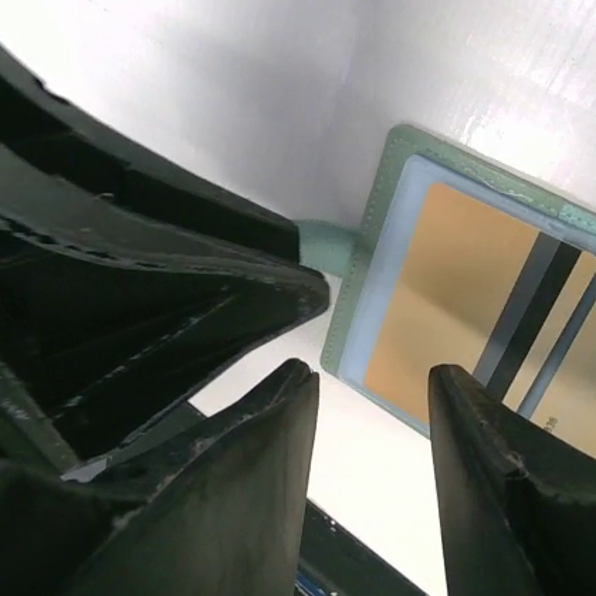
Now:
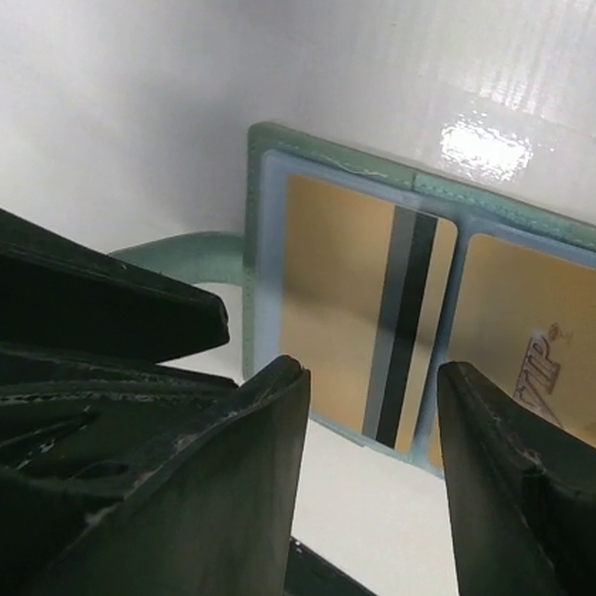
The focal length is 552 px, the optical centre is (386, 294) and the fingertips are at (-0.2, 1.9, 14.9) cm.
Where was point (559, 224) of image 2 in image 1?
out of view
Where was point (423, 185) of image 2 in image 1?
[568, 214]
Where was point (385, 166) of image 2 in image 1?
[531, 191]
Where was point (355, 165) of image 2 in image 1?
[501, 184]
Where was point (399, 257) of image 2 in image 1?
[531, 278]
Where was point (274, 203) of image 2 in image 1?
[407, 207]
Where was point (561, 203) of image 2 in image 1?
out of view
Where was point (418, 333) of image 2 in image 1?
[531, 351]
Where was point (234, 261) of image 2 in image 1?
[340, 253]
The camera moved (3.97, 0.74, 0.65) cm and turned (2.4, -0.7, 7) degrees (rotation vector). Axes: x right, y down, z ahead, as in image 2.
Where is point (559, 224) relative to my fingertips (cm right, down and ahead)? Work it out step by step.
In image 1: out of view, so can't triangulate
Estimated depth ≈ 13.3 cm
Right of the camera = (x - centre x) · depth / focal length = (559 - 386) · 13.3 / 552 = 4.2 cm
Down from the camera = (y - centre y) · depth / focal length = (224 - 294) · 13.3 / 552 = -1.7 cm
From the fingertips = (right, down, depth) - fingertips = (4.2, -1.7, 13.3) - (-0.2, 1.9, 14.9) = (4.4, -3.6, -1.6) cm
Between the fingers? no
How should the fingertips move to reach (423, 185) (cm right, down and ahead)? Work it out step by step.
In image 1: (568, 214)
Lens distortion: small
With the camera's turn undone = (568, 214) rotated by (-2.4, 0.7, -7) degrees = (565, 215)
Disparity in x = 565 - 423 = 142 px
Pixels from centre = 565 - 386 = 179 px
Depth = (focal length · move right - pixels from centre · move ahead) / disparity = (552 · 3.97 - 179 · 0.65) / 142 = (2191.44 - 116.35) / 142 = 2075.09 / 142 = 14.6 cm
Right of the camera = (x - centre x) · depth / focal length = (423 - 386) · 14.6 / 552 = 1.0 cm
Down from the camera = (y - centre y) · depth / focal length = (185 - 294) · 14.6 / 552 = -2.9 cm
From the fingertips = (right, down, depth) - fingertips = (1.0, -2.9, 14.6) - (-0.2, 1.9, 14.9) = (1.2, -4.8, -0.3) cm
Between the fingers? no
